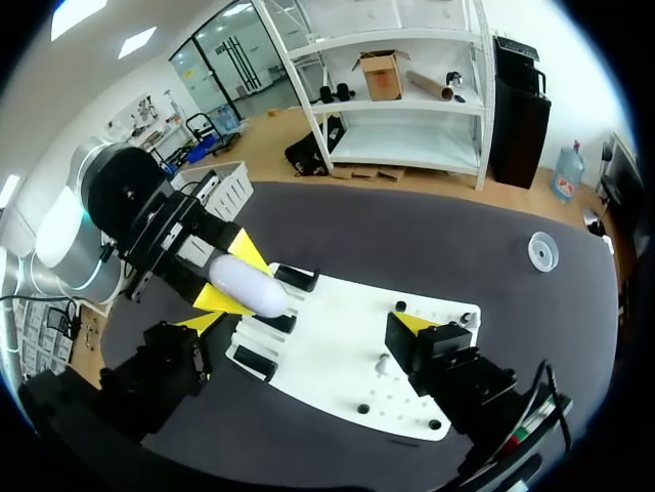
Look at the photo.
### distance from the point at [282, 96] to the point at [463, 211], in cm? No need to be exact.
roughly 375 cm

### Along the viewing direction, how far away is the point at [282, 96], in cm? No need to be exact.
roughly 308 cm

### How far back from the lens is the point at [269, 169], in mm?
roughly 2038 mm

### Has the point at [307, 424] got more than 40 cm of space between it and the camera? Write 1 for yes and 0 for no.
0

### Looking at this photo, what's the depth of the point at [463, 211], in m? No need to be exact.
roughly 0.27 m

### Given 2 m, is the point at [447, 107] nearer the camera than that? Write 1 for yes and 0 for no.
1

